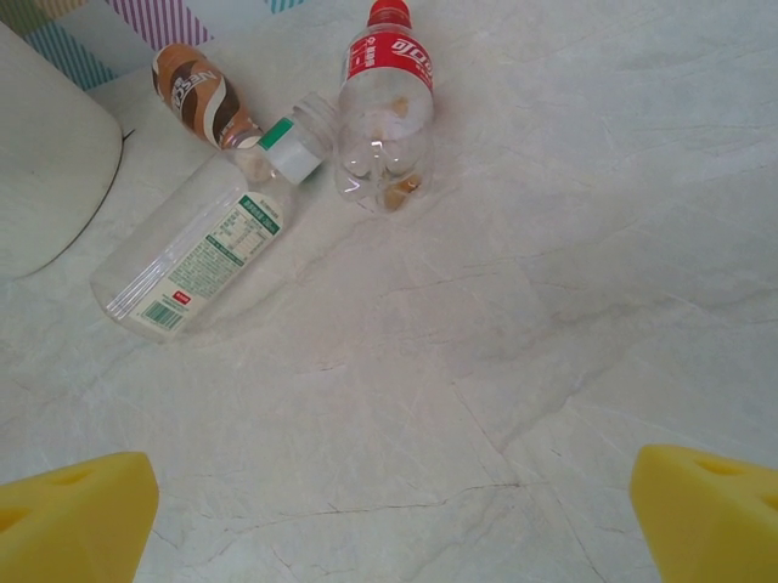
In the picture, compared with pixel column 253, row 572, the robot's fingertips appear higher.
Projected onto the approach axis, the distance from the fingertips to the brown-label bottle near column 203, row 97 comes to 34.3 cm.
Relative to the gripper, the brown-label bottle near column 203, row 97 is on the left.
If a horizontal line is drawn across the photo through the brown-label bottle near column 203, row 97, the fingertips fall below it.
